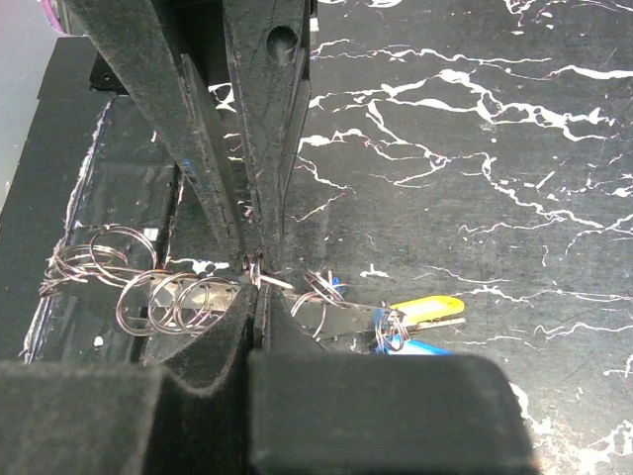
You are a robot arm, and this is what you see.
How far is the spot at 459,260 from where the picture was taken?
10.5 in.
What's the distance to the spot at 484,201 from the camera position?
11.0 in or so.
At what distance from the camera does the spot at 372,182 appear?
Looks like 11.3 in.
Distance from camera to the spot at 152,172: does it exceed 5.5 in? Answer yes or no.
Yes.
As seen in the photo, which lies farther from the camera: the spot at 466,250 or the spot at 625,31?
The spot at 625,31.
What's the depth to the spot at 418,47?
I'd say 12.9 in.
